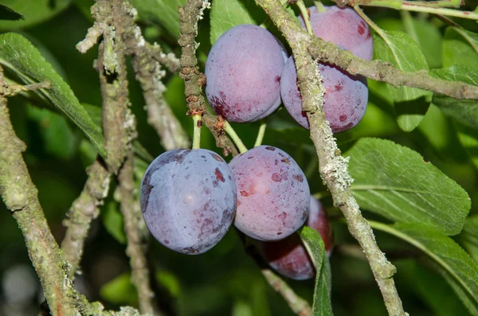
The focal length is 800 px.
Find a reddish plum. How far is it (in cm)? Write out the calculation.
Location: (244, 74)
Opposite edges: (237, 121), (252, 25)
Apparent size = sqrt((252 - 237)^2 + (121 - 25)^2) = 97 px
Real size ≈ 3.5 cm
Depth = focal length * real size / apparent size = 800 * 3.5 / 97 = 28.9 cm
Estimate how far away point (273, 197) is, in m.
0.279
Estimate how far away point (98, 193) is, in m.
0.351
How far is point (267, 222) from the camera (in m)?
0.281
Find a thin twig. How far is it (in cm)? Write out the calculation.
Location: (135, 236)
Opposite edges: (127, 158), (148, 314)
Apparent size = sqrt((148 - 127)^2 + (314 - 158)^2) = 157 px
Real size ≈ 7.7 cm
Depth = focal length * real size / apparent size = 800 * 7.7 / 157 = 39.2 cm
